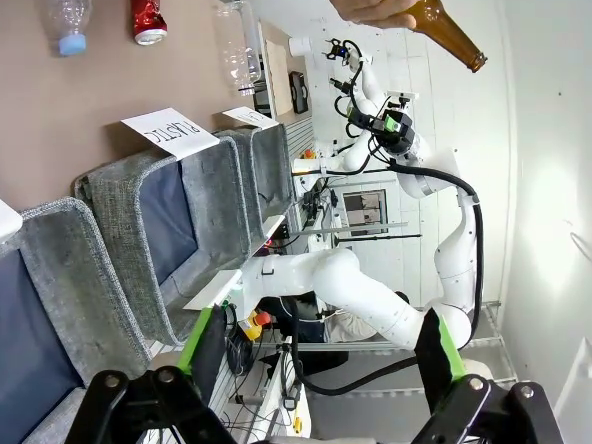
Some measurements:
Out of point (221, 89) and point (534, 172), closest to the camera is point (221, 89).
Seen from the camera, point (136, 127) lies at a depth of 41.6 cm.
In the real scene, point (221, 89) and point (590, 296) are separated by 333.7 cm, point to point.
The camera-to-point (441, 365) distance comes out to 10.9 cm.
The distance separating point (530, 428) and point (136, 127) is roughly 46.8 cm.
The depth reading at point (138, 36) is 45.3 cm.
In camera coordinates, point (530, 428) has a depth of 7.3 cm.
